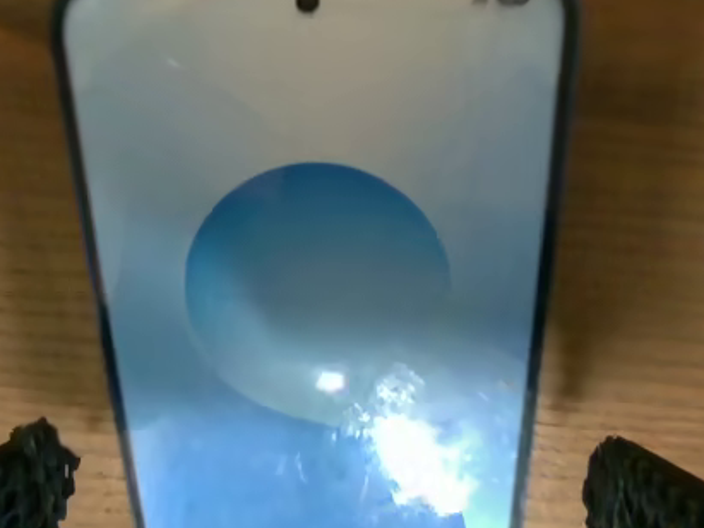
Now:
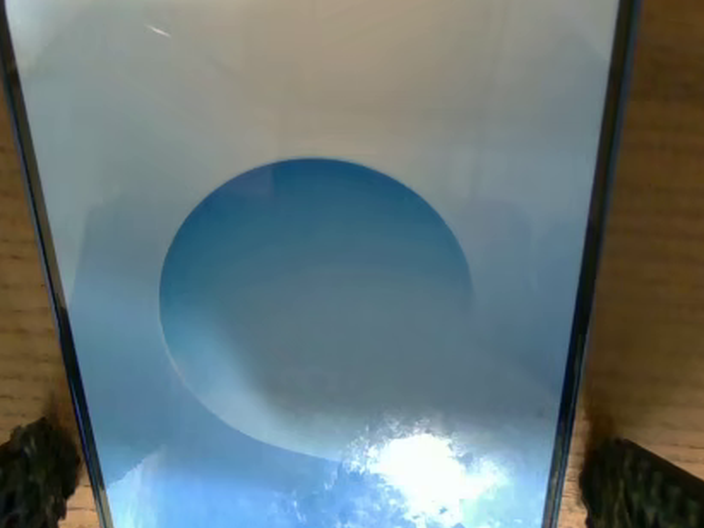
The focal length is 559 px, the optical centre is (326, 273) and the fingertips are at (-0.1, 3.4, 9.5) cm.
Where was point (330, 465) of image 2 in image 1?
[329, 430]
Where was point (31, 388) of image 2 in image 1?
[69, 365]
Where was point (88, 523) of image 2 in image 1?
[114, 490]
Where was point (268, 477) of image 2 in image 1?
[276, 441]
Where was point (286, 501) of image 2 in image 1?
[290, 463]
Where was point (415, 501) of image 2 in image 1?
[402, 463]
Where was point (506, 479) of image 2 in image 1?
[481, 440]
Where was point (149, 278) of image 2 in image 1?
[177, 264]
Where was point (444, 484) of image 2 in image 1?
[429, 446]
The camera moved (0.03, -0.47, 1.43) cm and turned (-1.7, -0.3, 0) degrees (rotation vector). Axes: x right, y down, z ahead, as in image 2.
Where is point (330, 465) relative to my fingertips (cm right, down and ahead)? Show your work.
Same point in image 1: (329, 430)
Lens distortion: small
Without the rotation = (329, 430) rotated by (1.7, 0.3, 0) degrees = (332, 412)
Shift in y = 412 - 465 = -53 px
Pixels from centre = 412 - 273 = 139 px
Depth = (focal length × move down - pixels from centre × move ahead) / shift = (559 × (-0.47) - 139 × 1.43) / (-53) = (-262.73 - 198.77) / (-53) = -461.5 / (-53) = 8.7 cm
Right of the camera = (x - centre x) × depth / focal length = (330 - 326) × 8.7 / 559 = 0.1 cm
Down from the camera = (y - centre y) × depth / focal length = (465 - 273) × 8.7 / 559 = 3.0 cm
From the fingertips = (right, down, depth) - fingertips = (0.1, 3.0, 8.7) - (-0.1, 3.4, 9.5) = (0.2, -0.4, -0.8) cm
Between the fingers? yes
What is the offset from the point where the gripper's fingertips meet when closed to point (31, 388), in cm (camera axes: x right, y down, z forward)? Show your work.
Same point in image 1: (69, 365)
Lens distortion: small
Without the rotation = (69, 365) rotated by (1.7, 0.3, 0) degrees = (74, 348)
Shift in x = 74 - 31 = 43 px
Pixels from centre = 74 - 326 = -252 px
Depth = (focal length × move right - pixels from centre × move ahead) / shift = (559 × 0.03 - (-252) × 1.43) / 43 = (16.77 - (-360.36)) / 43 = 377.13 / 43 = 8.8 cm
Right of the camera = (x - centre x) × depth / focal length = (31 - 326) × 8.8 / 559 = -4.6 cm
Down from the camera = (y - centre y) × depth / focal length = (388 - 273) × 8.8 / 559 = 1.8 cm
From the fingertips = (right, down, depth) - fingertips = (-4.6, 1.8, 8.8) - (-0.1, 3.4, 9.5) = (-4.5, -1.6, -0.7) cm
Between the fingers? maybe
